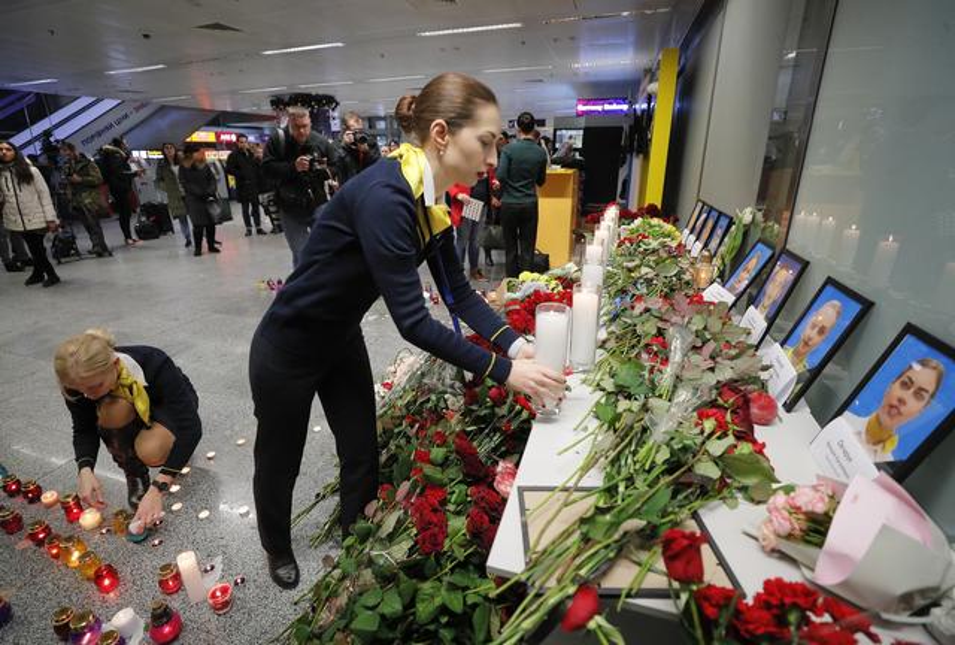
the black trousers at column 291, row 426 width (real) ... 0.39 m.
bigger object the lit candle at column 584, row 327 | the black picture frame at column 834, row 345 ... The black picture frame.
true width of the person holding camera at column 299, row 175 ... 0.51 m.
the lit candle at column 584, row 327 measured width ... 0.08 m.
